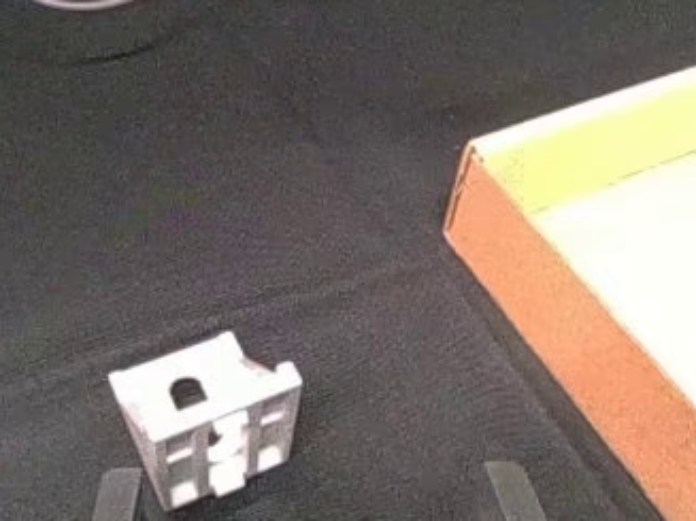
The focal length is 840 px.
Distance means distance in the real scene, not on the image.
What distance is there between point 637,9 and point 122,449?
285mm

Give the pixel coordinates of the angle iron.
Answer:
(205, 430)

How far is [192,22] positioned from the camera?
325 millimetres

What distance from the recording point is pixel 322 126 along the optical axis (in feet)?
0.975

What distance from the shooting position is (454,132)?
0.304m

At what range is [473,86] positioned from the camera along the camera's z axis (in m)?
0.322

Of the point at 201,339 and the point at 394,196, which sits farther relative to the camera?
the point at 394,196

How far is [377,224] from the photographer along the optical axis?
0.272 metres

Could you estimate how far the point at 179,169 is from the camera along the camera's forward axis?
10.87 inches

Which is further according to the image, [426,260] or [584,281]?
[426,260]

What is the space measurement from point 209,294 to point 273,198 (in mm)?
44

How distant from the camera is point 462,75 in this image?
12.80 inches

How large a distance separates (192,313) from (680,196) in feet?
0.554

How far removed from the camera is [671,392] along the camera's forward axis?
0.669 ft

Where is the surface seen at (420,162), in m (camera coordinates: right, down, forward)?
(0.024, -0.034, 0.292)

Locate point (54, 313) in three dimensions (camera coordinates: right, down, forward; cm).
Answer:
(-8.4, 1.6, 23.5)

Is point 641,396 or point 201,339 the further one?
point 201,339

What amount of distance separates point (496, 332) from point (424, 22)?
5.91 inches
